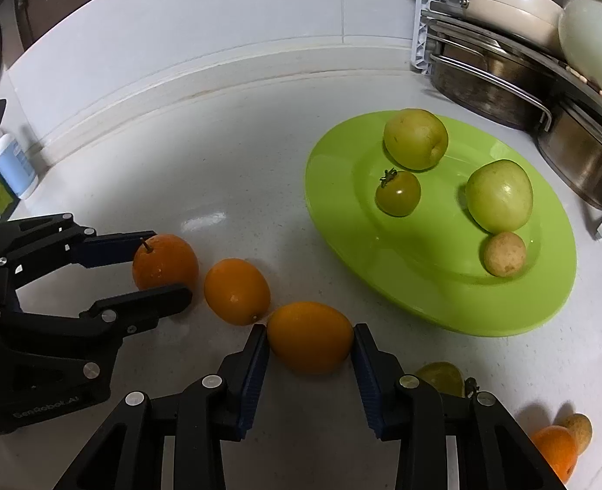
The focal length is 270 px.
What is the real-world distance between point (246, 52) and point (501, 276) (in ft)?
1.38

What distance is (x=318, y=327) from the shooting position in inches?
3.93

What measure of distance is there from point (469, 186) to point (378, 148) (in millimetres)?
83

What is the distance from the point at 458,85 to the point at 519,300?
30.6 centimetres

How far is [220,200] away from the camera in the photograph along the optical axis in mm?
194

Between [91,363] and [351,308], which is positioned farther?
[351,308]

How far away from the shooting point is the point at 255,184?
7.90 inches

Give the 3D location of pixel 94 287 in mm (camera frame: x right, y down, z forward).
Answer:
(-157, 29, 156)

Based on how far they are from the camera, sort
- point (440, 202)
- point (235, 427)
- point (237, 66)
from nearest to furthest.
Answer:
point (235, 427) → point (440, 202) → point (237, 66)

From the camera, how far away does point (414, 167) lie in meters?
0.18

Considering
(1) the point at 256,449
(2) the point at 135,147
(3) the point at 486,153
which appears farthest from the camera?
(2) the point at 135,147

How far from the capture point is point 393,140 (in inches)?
6.90

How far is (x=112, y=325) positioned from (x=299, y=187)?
151mm

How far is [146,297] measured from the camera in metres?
0.11

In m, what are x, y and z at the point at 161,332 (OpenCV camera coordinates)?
(-0.081, 0.049, 0.134)

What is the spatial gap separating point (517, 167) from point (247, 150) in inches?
8.53

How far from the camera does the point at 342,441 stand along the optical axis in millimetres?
96

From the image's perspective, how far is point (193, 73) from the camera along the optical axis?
0.32 metres

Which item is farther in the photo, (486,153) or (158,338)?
(486,153)

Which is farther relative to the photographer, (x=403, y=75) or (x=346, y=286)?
(x=403, y=75)

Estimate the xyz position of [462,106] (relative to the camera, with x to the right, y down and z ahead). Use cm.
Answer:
(22.1, -19.6, 28.6)

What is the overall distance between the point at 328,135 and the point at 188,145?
15.2 centimetres

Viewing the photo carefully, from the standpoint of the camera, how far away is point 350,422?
101 millimetres
